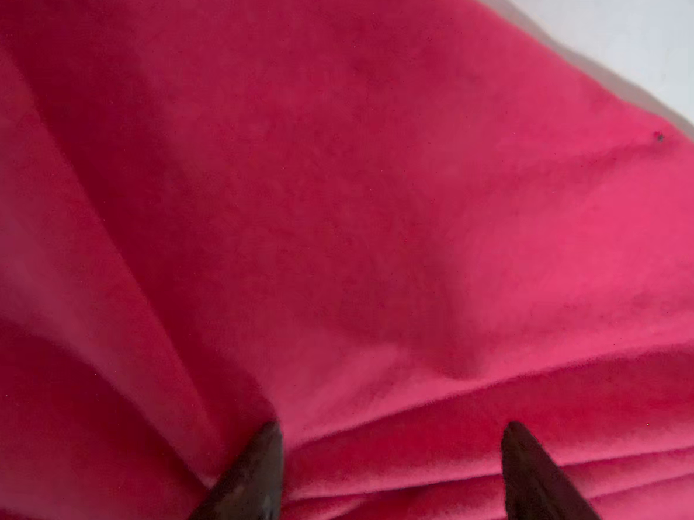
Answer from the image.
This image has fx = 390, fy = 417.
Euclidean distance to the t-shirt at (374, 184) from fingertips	0.060 metres
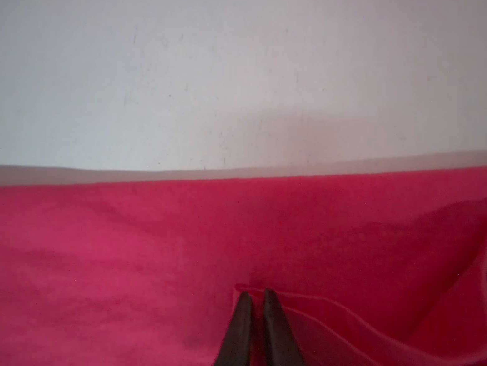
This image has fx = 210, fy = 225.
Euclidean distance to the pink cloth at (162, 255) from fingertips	0.047 metres
